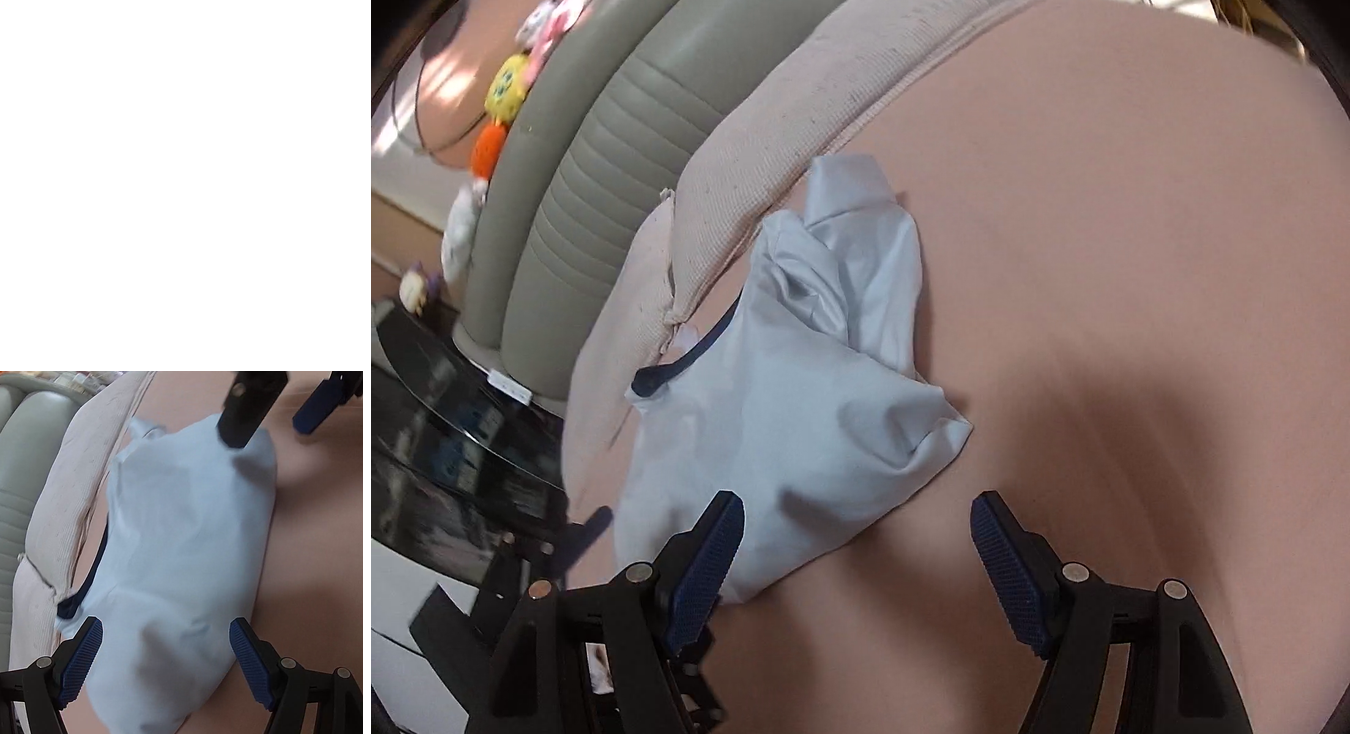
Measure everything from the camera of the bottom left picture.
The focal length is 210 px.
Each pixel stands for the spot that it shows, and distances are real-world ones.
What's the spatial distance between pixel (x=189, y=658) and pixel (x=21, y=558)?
70.6 cm
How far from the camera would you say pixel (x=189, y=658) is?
13.2 cm
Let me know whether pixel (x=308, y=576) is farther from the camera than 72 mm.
Yes
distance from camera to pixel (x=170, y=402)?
27.8 cm
